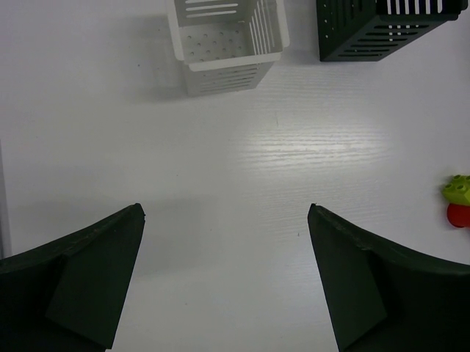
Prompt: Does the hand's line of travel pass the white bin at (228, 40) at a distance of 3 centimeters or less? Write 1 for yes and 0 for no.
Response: 1

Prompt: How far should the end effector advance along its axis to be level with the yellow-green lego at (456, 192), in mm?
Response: 117 millimeters.

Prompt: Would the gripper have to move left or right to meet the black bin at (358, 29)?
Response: Right.

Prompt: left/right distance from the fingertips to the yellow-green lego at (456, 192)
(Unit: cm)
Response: 26.5 centimeters to the right.

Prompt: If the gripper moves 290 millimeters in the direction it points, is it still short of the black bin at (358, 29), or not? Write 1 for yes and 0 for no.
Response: 0

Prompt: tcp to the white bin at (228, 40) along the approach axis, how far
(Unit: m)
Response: 0.228 meters.

